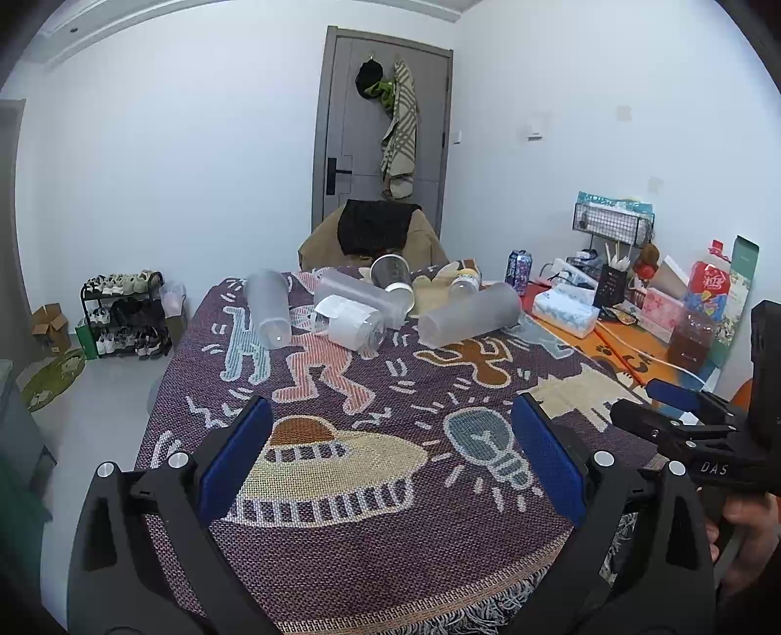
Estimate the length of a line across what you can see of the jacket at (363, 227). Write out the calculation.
Real size ≈ 29.0 cm
Opposite edges: (337, 225), (408, 231)
Size in pixels = √((408 − 337)² + (231 − 225)²) = 71 px
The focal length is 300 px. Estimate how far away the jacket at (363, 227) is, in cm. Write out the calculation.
Depth = focal length × real size ÷ size in pixels = 300 × 29.0 ÷ 71 = 122.5 cm
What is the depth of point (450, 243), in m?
1.987
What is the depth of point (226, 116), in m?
1.314
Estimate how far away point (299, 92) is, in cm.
140.5
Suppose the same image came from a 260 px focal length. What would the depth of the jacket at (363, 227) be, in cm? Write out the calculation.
Depth = focal length × real size ÷ size in pixels = 260 × 29.0 ÷ 71 = 106.2 cm
